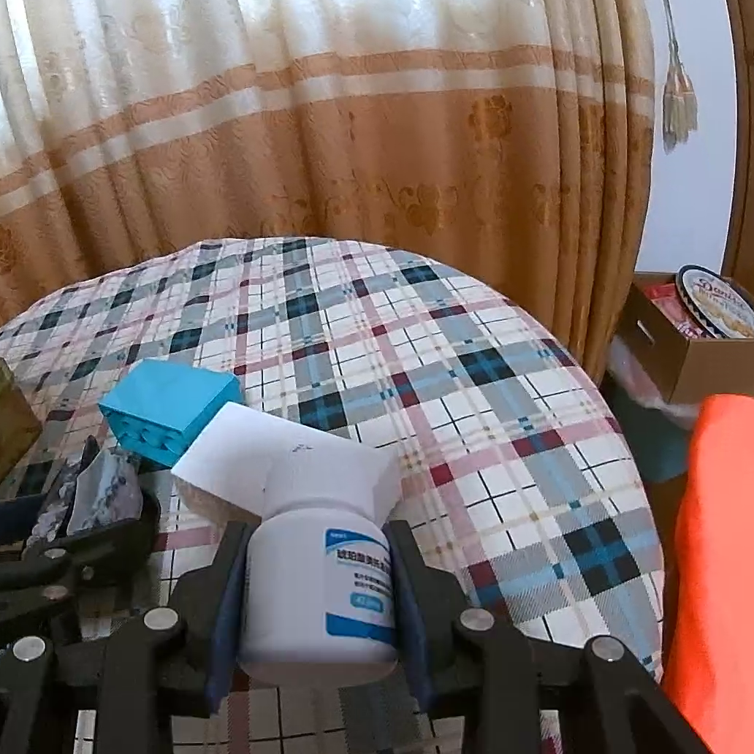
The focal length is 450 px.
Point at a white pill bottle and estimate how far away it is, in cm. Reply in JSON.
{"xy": [318, 588], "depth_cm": 8.6}
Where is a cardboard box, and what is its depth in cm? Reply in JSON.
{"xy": [688, 370], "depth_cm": 57.0}
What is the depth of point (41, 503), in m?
0.168
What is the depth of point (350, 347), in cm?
24.0
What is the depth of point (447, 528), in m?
0.144
